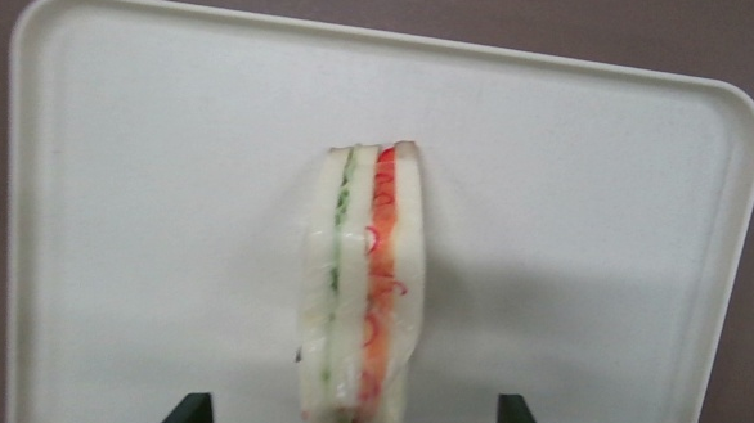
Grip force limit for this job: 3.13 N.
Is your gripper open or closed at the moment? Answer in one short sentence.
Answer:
My gripper is open.
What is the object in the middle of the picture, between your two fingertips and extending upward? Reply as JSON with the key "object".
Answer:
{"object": "wrapped sandwich"}
How deep is the sandwich at (364, 296) relative to the fingertips, in the gripper's pointing direction in inches?
Answer:
1.8 inches
With 10 inches more along my pointing direction, would I still be short of the tray at (137, 160)?
Answer:
Nope
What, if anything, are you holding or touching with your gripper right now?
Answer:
Nothing
Lining up with the tray at (137, 160) — what's the left/right and up/down move for the gripper in inches?
Answer:
Left: 4.9 inches and up: 3.1 inches
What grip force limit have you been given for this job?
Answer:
3.13 N
